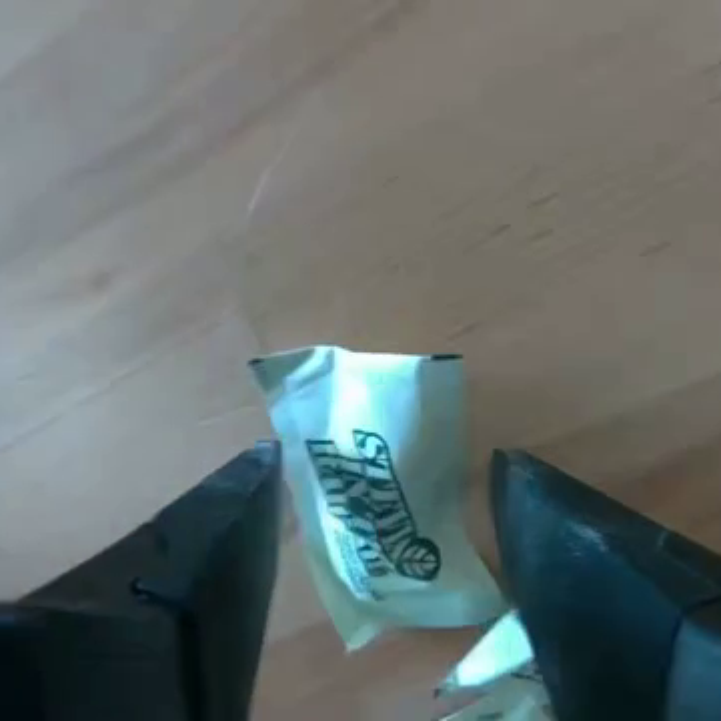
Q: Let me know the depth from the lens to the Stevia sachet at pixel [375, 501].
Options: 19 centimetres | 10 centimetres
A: 10 centimetres
